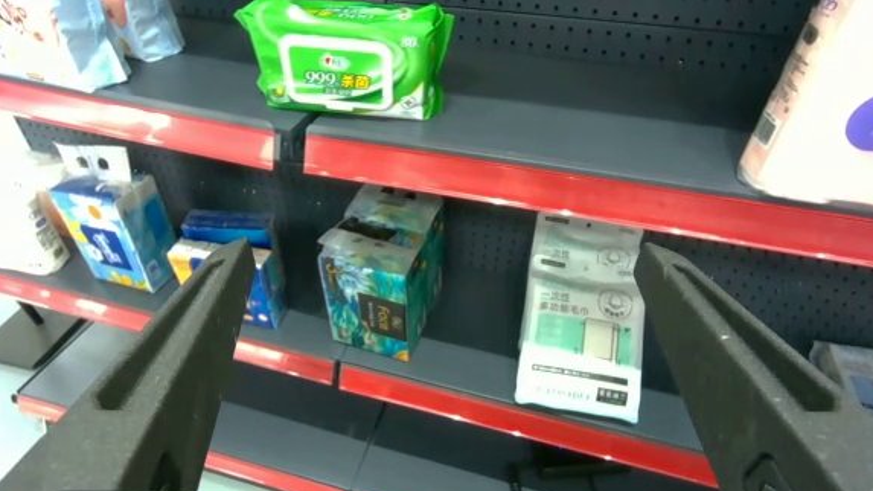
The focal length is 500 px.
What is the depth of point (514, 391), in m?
0.730
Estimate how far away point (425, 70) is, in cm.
49.5
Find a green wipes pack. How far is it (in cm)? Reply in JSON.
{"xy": [348, 58], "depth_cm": 48.5}
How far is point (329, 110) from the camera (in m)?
0.530
